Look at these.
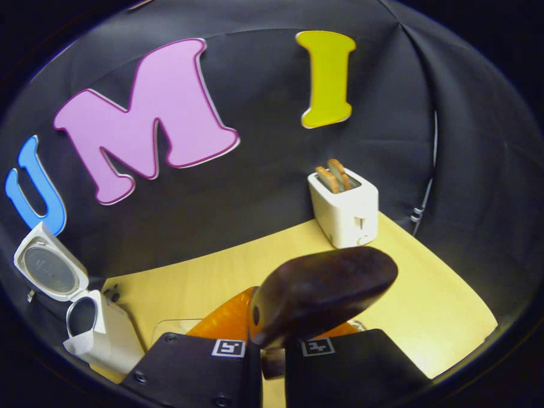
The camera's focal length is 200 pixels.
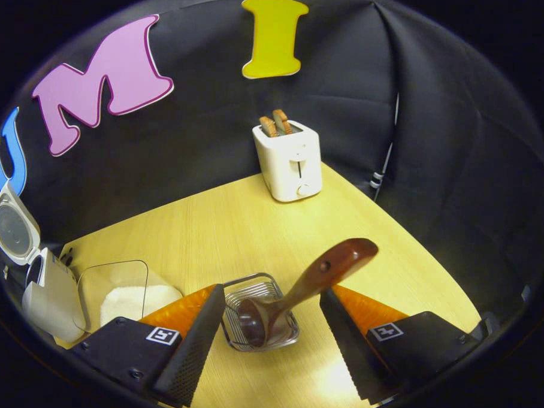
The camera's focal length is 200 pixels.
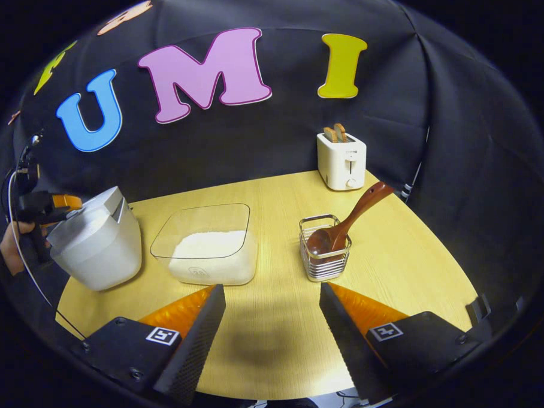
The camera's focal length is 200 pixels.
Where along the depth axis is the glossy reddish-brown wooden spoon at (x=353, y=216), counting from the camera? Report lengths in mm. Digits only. 283
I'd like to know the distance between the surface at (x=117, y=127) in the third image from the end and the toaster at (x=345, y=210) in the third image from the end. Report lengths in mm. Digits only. 511
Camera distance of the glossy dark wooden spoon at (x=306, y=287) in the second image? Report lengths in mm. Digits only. 120
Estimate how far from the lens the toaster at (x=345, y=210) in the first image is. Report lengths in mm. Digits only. 402
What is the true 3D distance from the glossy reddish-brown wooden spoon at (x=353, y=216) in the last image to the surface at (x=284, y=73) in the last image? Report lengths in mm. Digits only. 496
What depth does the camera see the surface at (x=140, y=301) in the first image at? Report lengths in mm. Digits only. 429
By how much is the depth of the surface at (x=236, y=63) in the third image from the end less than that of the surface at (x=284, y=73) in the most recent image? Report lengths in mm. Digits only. 174
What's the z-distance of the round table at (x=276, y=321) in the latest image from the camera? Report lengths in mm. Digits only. 283
